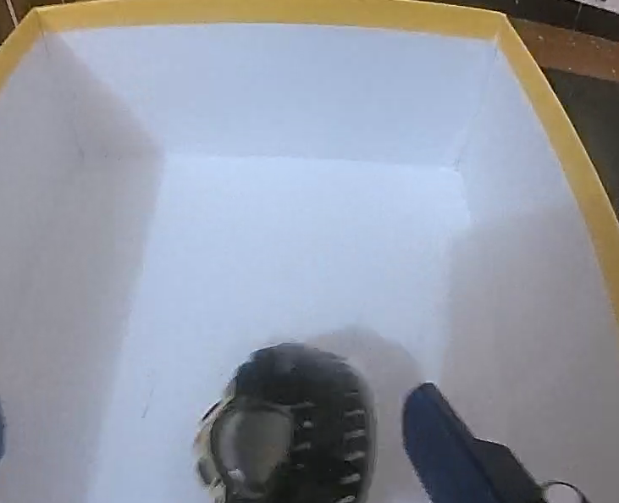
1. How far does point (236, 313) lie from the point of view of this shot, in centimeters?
About 24.0 cm.
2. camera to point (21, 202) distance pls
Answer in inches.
About 8.7 in.
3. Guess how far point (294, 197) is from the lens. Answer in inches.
About 11.2 in.
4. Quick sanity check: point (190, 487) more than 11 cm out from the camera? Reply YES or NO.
YES.
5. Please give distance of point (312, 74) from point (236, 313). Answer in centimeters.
About 12.5 cm.
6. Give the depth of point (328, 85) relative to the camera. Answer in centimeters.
About 25.9 cm.
